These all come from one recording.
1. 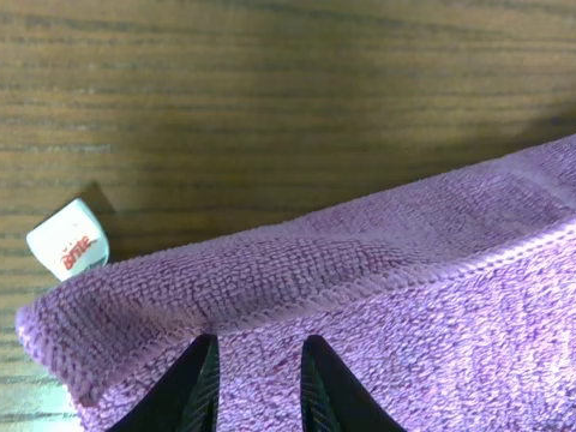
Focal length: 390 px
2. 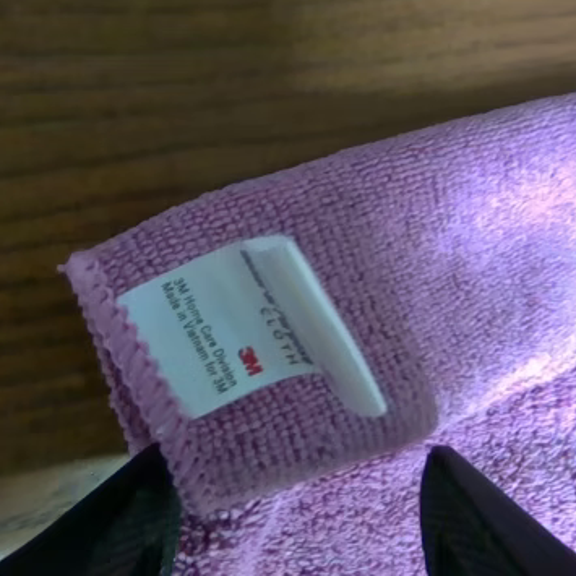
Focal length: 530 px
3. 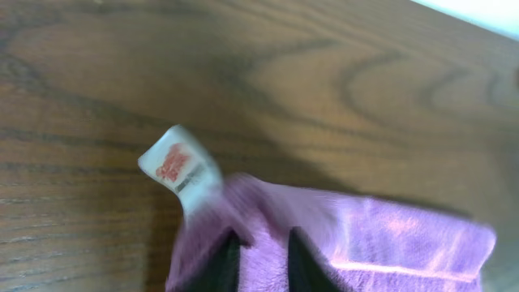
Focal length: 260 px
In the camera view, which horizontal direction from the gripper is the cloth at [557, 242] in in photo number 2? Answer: right
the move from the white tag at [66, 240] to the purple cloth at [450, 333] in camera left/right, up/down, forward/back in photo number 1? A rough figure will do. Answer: right 118mm, then down 31mm, then forward 10mm
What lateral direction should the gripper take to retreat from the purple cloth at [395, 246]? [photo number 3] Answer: left
